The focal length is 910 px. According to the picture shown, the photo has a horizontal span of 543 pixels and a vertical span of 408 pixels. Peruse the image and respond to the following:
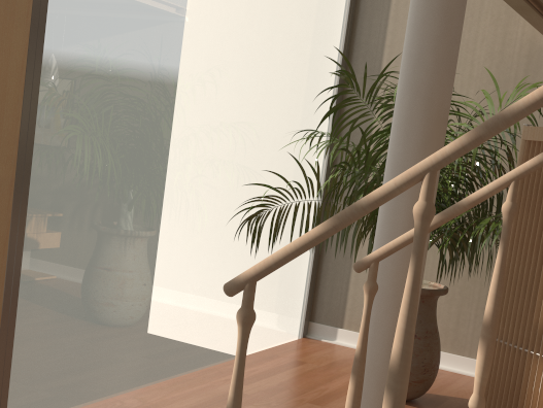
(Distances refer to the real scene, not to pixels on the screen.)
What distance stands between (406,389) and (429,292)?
338 centimetres

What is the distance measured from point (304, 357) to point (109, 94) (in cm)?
275

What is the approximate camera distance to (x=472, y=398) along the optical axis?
3.00 m

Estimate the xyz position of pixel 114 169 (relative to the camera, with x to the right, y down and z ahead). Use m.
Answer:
(-0.79, -0.17, 4.61)

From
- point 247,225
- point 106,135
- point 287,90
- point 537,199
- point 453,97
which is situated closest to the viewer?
point 537,199

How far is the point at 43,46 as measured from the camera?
399cm

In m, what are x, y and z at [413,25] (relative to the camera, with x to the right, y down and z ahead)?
(0.51, -0.64, 3.37)

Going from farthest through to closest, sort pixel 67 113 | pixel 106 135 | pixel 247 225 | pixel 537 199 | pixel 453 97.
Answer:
pixel 453 97
pixel 247 225
pixel 106 135
pixel 67 113
pixel 537 199

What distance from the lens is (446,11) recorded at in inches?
131

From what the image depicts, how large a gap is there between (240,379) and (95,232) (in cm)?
236

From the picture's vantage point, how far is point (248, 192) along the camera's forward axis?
235 inches

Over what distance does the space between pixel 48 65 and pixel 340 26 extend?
3267 millimetres

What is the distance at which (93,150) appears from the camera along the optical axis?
14.5 ft

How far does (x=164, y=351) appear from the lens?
5.31 m

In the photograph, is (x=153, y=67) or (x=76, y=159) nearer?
(x=76, y=159)

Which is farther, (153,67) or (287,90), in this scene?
(287,90)

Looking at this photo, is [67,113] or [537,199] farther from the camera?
[67,113]

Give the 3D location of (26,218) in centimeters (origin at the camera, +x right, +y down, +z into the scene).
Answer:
(-110, 7, 404)

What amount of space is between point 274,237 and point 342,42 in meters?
1.93

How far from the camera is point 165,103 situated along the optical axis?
494cm

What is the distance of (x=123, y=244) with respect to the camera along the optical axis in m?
4.77

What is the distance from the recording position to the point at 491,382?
3.37m

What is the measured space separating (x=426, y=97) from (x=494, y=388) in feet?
3.59
